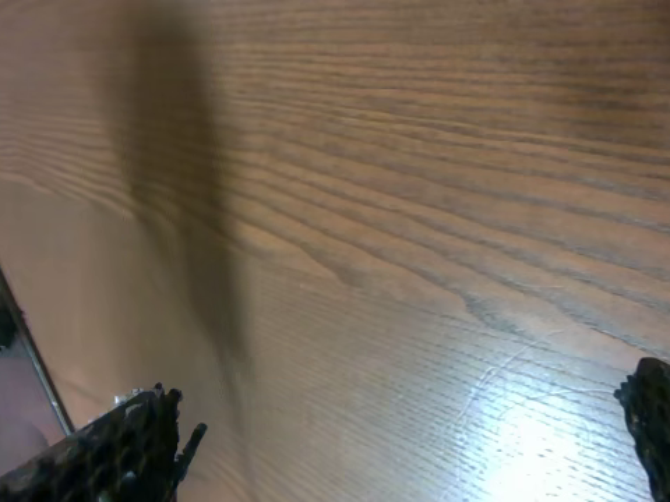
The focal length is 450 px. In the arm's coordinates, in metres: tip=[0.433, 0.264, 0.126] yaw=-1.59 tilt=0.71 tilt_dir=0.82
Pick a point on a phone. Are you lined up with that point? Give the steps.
Phone: at (6, 420)
Spot straight below the gripper: (542, 331)
Offset right in the image ≈ -0.230 m
Offset up in the image ≈ -0.050 m
Image right, in the arm's axes = (cos(yaw), sin(yaw)) = (cos(-1.59), sin(-1.59)) = (-0.019, -1.000)
Image up, in the arm's axes = (-sin(yaw), cos(yaw)) = (1.000, -0.019)
Move = offset right * image right + offset up * image up = -0.230 * (-0.019, -1.000) + (-0.050) * (1.000, -0.019) = (-0.046, 0.231) m
Target = tip + move = (0.433, 0.264) + (-0.046, 0.231) = (0.387, 0.495) m
Distance to move = sqrt((-0.046)^2 + 0.231^2) = 0.236 m
Lined up (within 0.02 m)? 0.236 >= 0.02, so no
